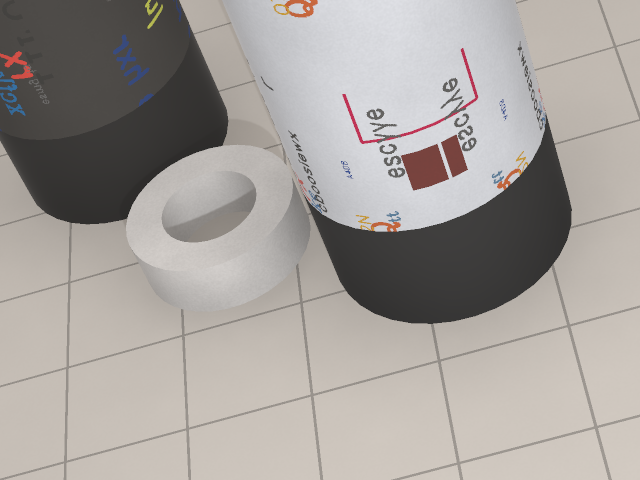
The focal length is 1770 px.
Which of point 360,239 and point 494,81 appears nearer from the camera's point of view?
point 494,81

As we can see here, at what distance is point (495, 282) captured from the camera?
51.6cm

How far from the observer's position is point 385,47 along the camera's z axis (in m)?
0.453

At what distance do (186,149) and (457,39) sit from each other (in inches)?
6.29

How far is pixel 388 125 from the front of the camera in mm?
470

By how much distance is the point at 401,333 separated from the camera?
0.526 m

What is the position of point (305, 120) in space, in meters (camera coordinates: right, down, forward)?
(-0.004, -0.032, 0.479)

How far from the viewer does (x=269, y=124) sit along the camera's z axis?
0.614 m

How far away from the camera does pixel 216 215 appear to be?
58.7cm

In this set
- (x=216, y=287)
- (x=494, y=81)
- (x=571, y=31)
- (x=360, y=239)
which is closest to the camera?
(x=494, y=81)

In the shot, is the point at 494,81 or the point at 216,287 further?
the point at 216,287

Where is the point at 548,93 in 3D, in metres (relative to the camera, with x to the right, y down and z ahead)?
(0.075, -0.048, 0.583)

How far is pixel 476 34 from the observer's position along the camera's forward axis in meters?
0.465

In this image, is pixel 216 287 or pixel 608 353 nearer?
pixel 608 353

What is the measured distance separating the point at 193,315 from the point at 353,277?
6.0 centimetres

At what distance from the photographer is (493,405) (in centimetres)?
49.7

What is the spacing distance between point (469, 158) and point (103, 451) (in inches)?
5.63

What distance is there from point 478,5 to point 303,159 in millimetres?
69

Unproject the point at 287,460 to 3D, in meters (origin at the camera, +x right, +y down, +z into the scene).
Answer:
(-0.009, 0.063, 0.505)

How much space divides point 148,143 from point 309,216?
0.195ft

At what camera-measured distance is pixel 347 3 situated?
0.442m

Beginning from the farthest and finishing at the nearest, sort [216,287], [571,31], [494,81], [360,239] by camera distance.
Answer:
[571,31] > [216,287] > [360,239] > [494,81]

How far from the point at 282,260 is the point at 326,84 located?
10.3 centimetres
